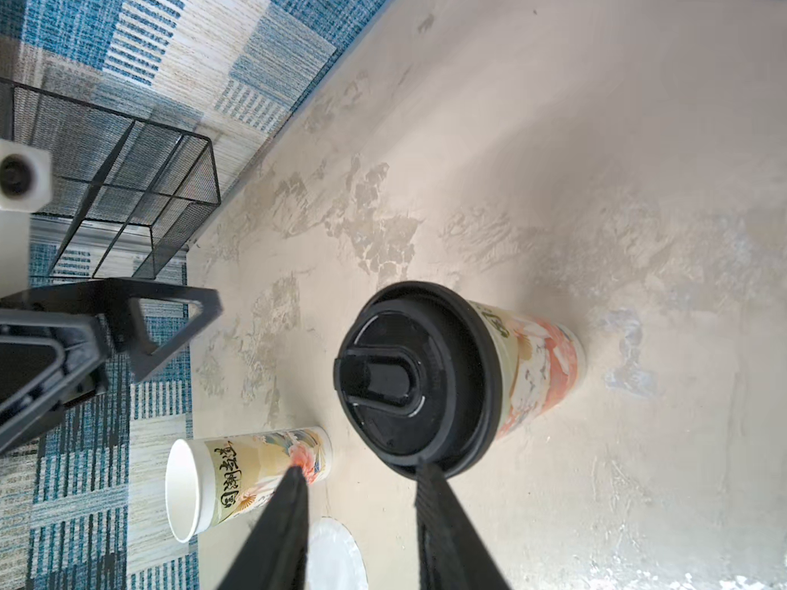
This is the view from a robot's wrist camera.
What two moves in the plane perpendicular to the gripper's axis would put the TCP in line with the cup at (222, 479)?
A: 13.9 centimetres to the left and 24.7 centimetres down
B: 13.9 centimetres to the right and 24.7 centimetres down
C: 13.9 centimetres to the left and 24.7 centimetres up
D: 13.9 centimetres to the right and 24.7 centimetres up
A: 13.9 centimetres to the left and 24.7 centimetres down
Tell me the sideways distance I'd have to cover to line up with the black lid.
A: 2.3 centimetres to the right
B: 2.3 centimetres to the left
A: 2.3 centimetres to the right
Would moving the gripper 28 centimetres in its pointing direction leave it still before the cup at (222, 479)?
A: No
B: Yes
A: No
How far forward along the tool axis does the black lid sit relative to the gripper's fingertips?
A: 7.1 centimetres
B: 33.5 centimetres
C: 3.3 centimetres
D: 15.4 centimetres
A: 7.1 centimetres
